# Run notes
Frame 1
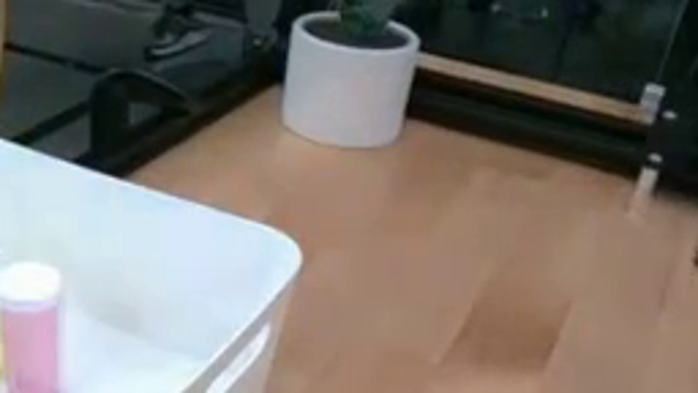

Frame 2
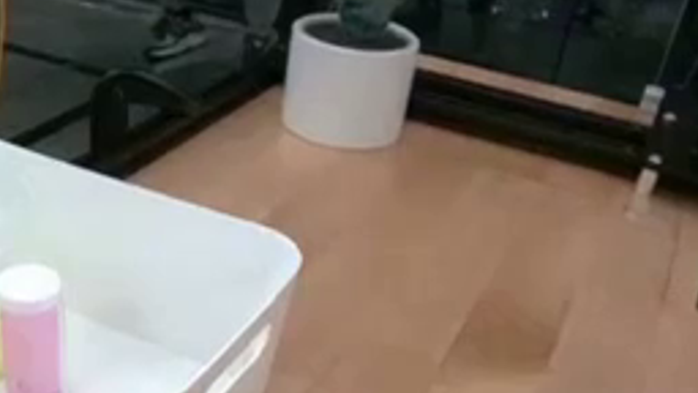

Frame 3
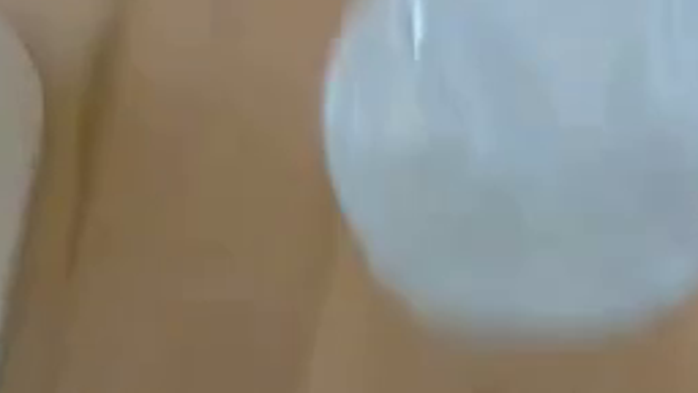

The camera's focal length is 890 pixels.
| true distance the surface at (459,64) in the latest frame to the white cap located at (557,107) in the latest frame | 1 centimeter |
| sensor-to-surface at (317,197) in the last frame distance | 16 centimeters |
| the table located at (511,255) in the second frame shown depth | 56 centimeters |
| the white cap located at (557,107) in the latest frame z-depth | 9 centimeters |
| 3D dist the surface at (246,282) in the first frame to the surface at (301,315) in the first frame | 9 centimeters |
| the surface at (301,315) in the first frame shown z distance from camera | 46 centimeters |
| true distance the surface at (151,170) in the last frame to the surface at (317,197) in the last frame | 3 centimeters |
